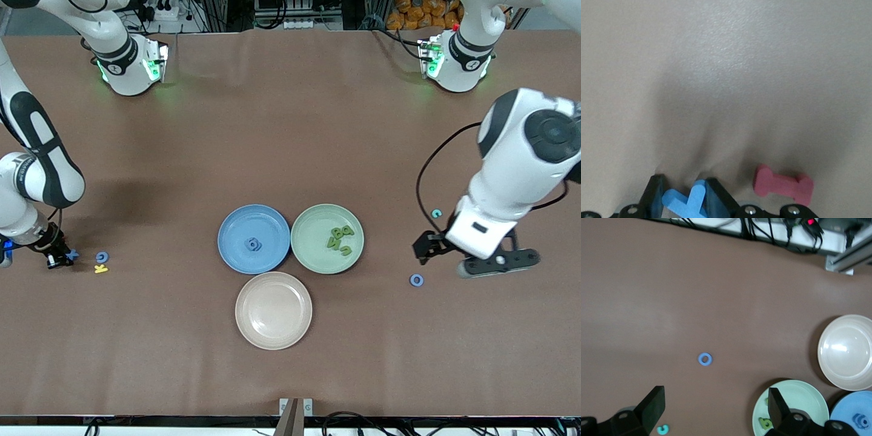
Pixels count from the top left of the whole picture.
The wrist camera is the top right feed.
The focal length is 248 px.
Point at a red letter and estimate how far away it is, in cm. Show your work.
Location: (783, 185)
Opposite edges: (753, 178), (812, 191)
Apparent size = sqrt((812 - 753)**2 + (191 - 178)**2) = 60 px
Actual size ~ 3.4 cm
Distance from the camera = focal length * actual size / apparent size = 248 * 3.4 / 60 = 14.1 cm
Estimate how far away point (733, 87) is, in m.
0.148
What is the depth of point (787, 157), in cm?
14.7
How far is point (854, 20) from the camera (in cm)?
13.9
